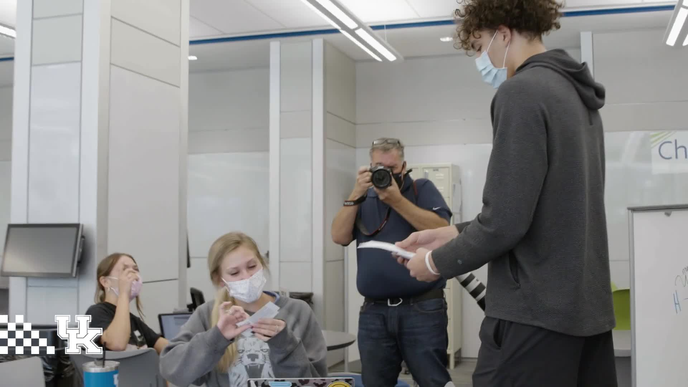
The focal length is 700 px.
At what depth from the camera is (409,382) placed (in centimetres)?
651

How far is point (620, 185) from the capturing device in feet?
23.1

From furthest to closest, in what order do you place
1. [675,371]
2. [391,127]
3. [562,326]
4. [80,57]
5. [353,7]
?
[391,127]
[353,7]
[80,57]
[675,371]
[562,326]

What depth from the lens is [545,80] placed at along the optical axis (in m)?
1.42

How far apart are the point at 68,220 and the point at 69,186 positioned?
19 cm

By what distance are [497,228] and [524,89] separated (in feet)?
0.93

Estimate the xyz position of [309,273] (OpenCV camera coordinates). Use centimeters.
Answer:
(-35, 83, 727)

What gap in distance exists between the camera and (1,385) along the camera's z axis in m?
1.97

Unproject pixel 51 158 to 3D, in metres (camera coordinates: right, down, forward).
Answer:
(-1.69, -0.20, 4.05)

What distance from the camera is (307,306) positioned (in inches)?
95.5

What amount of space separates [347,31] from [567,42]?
118 inches

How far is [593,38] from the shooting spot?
715 centimetres

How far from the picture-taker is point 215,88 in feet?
28.1

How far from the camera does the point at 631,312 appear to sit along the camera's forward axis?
3.37m

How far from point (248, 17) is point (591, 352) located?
5.79 meters

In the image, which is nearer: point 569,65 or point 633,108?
point 569,65

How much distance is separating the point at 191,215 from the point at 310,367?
6405 millimetres

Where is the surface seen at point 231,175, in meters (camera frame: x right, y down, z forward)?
(-1.34, -0.21, 8.30)

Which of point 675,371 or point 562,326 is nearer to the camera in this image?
point 562,326

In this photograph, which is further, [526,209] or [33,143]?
[33,143]

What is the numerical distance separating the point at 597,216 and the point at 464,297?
246 inches

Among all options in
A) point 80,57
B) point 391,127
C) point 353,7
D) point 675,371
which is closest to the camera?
point 675,371

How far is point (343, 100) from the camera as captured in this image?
25.7 feet
